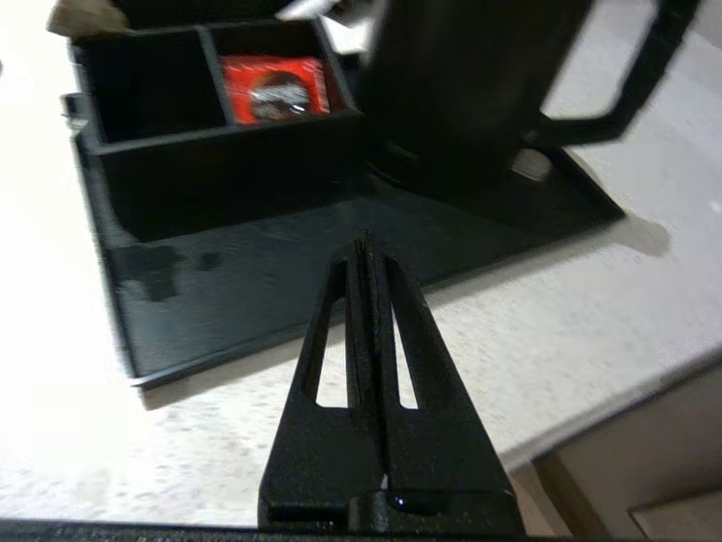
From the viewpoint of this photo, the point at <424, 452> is 7.6cm away.
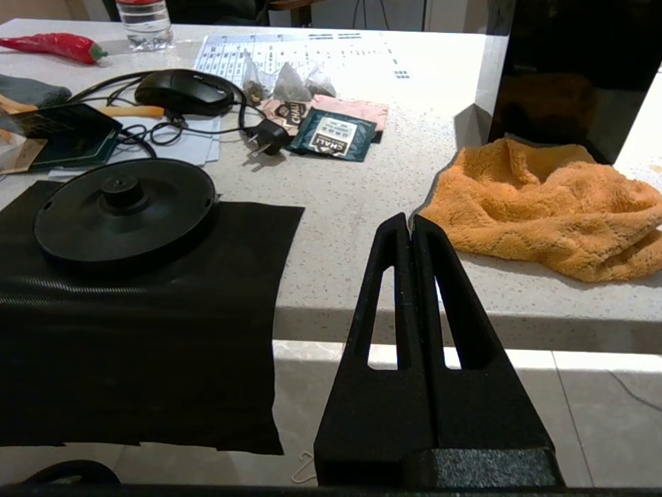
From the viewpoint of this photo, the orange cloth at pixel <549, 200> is 35.4cm away.
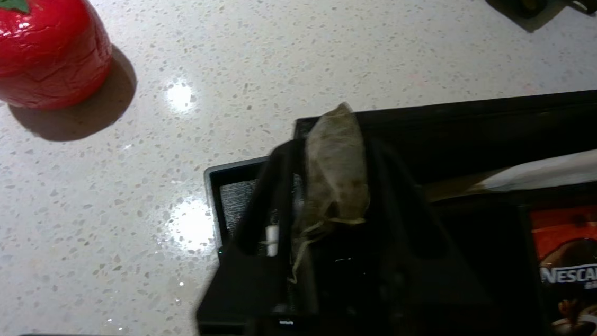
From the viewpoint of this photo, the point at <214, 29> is 25.2cm away.
